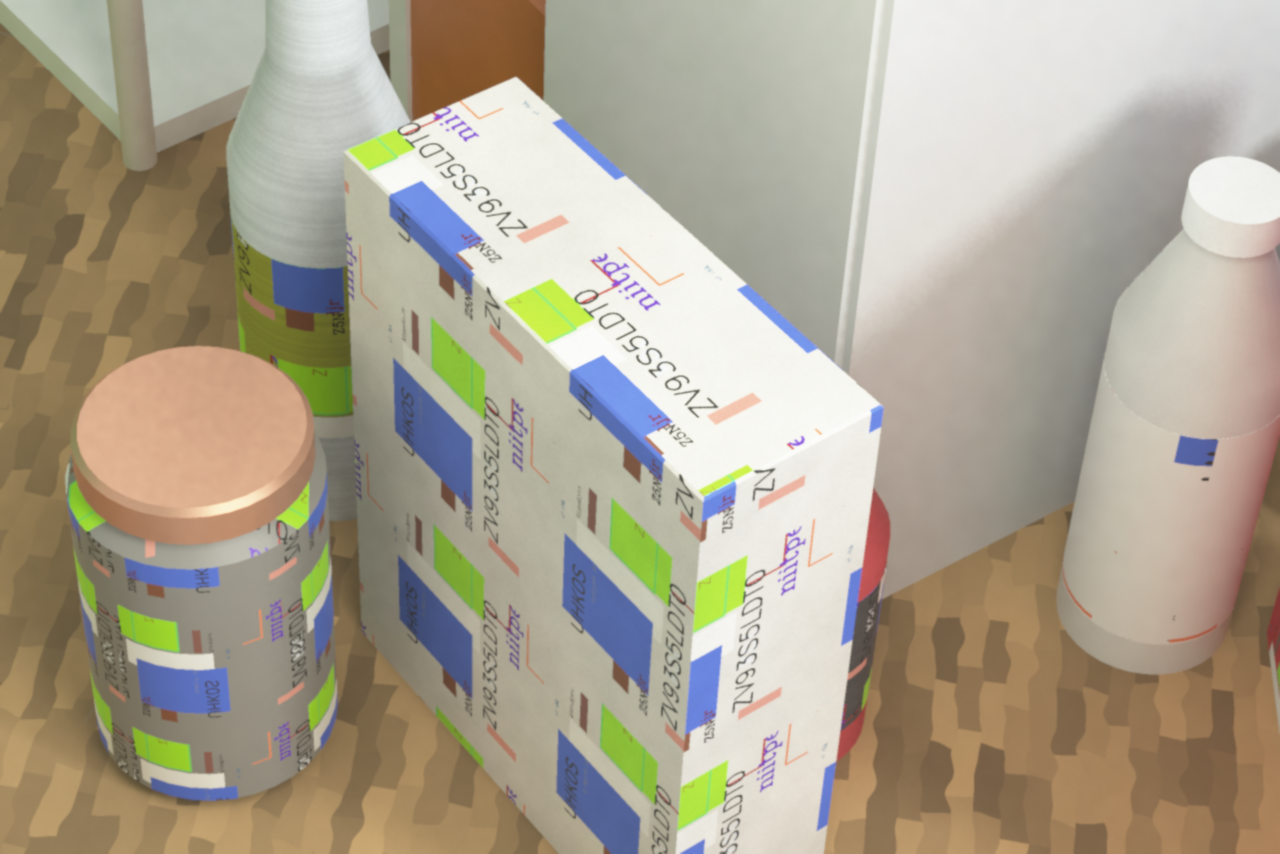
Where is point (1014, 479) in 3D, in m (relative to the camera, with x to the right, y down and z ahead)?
(0.125, 0.017, 1.020)

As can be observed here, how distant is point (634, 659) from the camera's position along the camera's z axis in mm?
835

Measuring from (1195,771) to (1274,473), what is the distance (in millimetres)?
141

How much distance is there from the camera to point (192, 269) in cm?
111.9

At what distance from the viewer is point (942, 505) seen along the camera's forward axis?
1003 millimetres

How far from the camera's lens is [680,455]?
774 millimetres

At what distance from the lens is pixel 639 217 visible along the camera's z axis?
2.748 ft

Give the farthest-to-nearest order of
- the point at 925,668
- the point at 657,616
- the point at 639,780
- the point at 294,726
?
1. the point at 925,668
2. the point at 294,726
3. the point at 639,780
4. the point at 657,616

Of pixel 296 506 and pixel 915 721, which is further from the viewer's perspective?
pixel 915 721

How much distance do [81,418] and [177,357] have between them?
36 mm

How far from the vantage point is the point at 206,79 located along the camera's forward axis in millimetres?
1176

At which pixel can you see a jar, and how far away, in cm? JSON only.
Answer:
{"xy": [204, 571], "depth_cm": 86.7}

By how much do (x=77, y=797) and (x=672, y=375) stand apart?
27.0cm

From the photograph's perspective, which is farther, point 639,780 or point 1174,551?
point 1174,551

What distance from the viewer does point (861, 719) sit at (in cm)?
96.9

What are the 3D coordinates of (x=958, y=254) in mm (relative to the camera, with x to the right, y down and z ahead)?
(95, -52, 917)

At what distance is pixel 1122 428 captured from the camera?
936 mm

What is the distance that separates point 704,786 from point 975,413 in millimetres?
187
